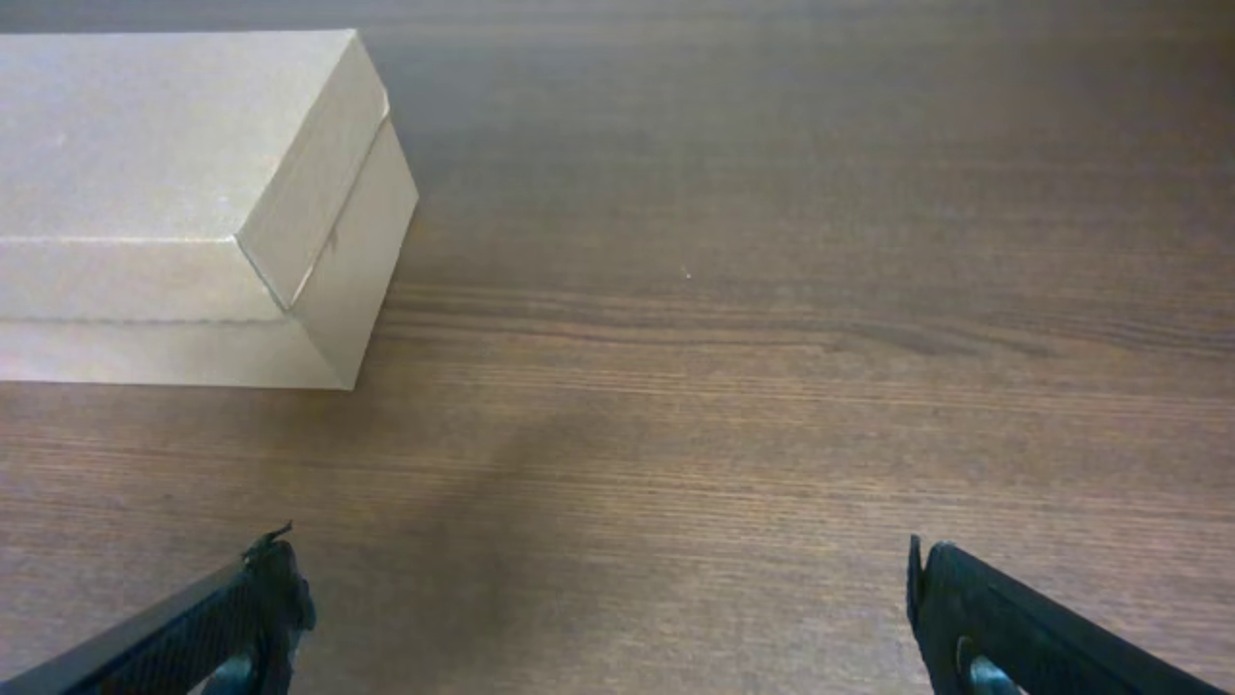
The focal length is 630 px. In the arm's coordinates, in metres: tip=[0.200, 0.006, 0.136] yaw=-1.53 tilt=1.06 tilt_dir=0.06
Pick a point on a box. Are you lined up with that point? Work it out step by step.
Box: at (207, 190)
Spot straight below the gripper: below the image
Error right in the image ≈ -0.145 m
Error up in the image ≈ 0.144 m
Image right, in the arm's axes = (cos(yaw), sin(yaw)) = (cos(-1.53), sin(-1.53)) = (0.041, -0.999)
Image up, in the arm's axes = (-sin(yaw), cos(yaw)) = (0.999, 0.041)
Move = error right × image right + error up × image up = -0.145 × (0.041, -0.999) + 0.144 × (0.999, 0.041) = (0.138, 0.151) m
New position = tip + move = (0.200, 0.006) + (0.138, 0.151) = (0.338, 0.157) m
Distance to move = √(0.138² + 0.151²) = 0.205 m
Lined up (within 0.02 m)? 0.205 ≥ 0.02, so no
